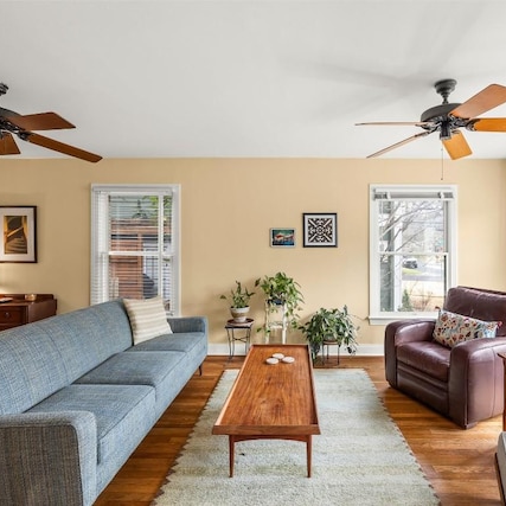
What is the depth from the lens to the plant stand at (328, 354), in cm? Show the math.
Edge pixels: (333, 340), (333, 365)
Physical span across the view: about 31.0 cm
Apparent span = 365 - 340 = 25 px
Focal length: about 320 px
Depth = focal length * physical span / apparent span = 320 * 31.0 / 25 = 396.8 cm
